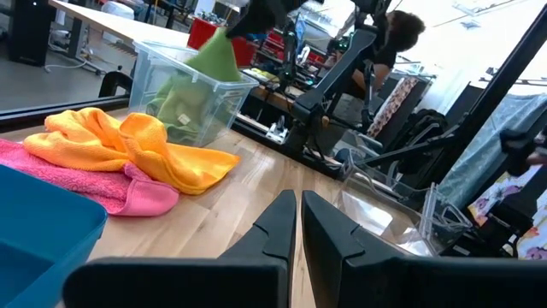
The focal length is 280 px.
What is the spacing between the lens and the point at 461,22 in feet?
14.86

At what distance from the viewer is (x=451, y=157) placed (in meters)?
0.72

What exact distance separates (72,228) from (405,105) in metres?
5.49

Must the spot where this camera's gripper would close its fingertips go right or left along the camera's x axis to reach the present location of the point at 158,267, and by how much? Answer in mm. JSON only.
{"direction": "left", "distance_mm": 25}

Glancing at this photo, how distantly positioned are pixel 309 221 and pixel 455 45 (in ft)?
19.01

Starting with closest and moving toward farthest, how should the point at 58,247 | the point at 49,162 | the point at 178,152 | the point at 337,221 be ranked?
1. the point at 337,221
2. the point at 58,247
3. the point at 49,162
4. the point at 178,152

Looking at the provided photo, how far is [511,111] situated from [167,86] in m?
3.51

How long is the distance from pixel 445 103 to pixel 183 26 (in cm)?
480.1

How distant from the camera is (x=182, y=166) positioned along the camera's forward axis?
390 mm

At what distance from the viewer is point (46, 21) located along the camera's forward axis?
2.65m

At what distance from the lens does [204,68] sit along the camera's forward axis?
1.731ft

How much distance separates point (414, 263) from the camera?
0.04 m

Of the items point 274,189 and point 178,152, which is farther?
point 274,189

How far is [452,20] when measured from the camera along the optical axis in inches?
182.63

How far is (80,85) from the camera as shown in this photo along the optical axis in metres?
2.81

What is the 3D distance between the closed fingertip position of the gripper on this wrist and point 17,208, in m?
0.26

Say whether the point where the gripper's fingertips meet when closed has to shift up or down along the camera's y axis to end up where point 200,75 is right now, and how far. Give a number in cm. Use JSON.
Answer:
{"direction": "up", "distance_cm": 15.1}

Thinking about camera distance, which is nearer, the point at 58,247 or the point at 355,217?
the point at 58,247

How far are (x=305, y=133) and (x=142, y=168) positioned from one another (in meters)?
0.47

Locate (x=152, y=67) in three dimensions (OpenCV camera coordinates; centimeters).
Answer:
(-21.2, -15.4, 47.7)

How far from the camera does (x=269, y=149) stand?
0.75 meters

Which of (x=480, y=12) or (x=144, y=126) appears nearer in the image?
(x=144, y=126)

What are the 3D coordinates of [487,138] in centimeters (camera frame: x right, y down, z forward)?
(227.2, -19.5, 292.9)

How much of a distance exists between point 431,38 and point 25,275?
5.96 meters

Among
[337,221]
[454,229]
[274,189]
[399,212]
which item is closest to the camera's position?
[337,221]

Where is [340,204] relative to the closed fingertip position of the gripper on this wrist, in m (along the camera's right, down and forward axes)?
(0.137, 0.090, 0.514)

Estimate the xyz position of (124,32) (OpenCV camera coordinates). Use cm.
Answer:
(-78.9, -65.0, 143.4)
